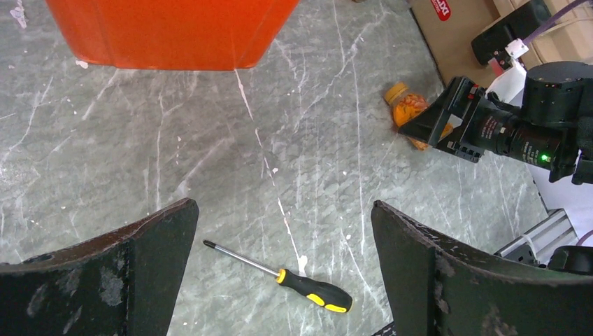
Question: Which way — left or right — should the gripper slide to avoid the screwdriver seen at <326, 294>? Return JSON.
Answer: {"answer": "left"}

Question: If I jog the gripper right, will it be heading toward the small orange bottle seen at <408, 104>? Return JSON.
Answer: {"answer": true}

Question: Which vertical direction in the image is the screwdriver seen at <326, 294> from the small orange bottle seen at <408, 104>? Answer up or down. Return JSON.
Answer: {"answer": "down"}

